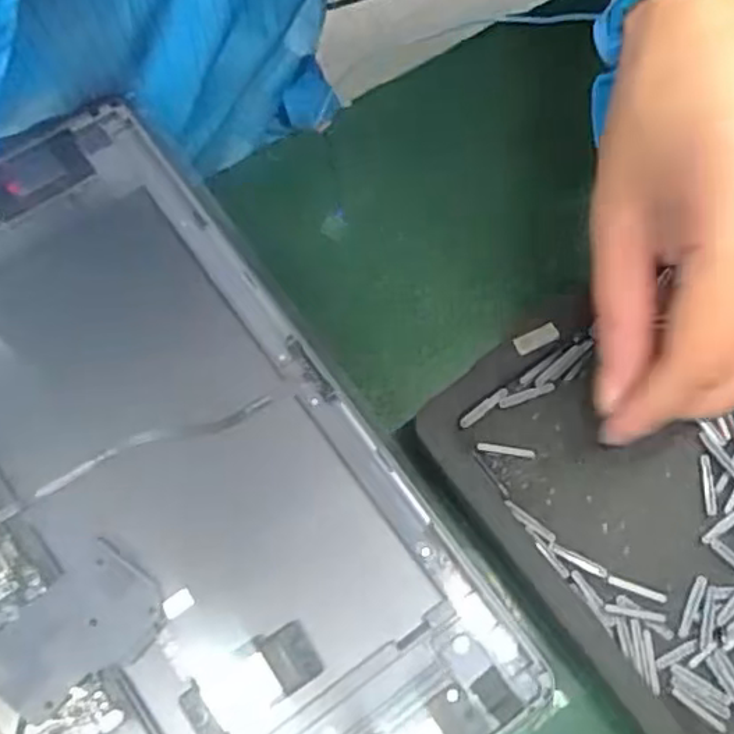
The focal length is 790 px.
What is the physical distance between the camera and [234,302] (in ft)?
0.904

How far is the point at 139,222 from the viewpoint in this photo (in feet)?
0.940

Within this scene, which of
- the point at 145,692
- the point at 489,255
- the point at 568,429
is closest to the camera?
the point at 145,692

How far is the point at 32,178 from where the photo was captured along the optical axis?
289 millimetres

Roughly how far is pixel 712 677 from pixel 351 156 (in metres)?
0.234

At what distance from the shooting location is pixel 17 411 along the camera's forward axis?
0.861ft

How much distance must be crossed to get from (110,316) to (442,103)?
164 millimetres

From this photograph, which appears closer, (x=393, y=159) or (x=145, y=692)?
(x=145, y=692)

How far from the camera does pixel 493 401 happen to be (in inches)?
10.94

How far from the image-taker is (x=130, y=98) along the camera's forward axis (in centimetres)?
29.6

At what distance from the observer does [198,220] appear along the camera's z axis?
0.284 meters

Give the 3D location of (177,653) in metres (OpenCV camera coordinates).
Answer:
(-0.057, 0.087, 0.235)

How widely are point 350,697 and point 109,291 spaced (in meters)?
0.158

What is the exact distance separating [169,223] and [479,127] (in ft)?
0.450

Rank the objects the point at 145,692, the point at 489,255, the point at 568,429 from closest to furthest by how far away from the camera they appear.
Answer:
the point at 145,692 → the point at 568,429 → the point at 489,255

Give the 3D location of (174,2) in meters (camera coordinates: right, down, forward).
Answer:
(-0.061, -0.115, 0.263)

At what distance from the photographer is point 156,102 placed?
0.300 m

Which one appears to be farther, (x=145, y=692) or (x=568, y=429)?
(x=568, y=429)

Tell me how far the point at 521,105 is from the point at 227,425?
0.187m

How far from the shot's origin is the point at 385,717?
0.228 meters

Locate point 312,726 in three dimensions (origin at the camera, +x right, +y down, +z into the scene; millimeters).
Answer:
(-16, 106, 227)

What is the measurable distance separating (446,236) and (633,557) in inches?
5.61

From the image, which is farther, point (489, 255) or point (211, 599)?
point (489, 255)
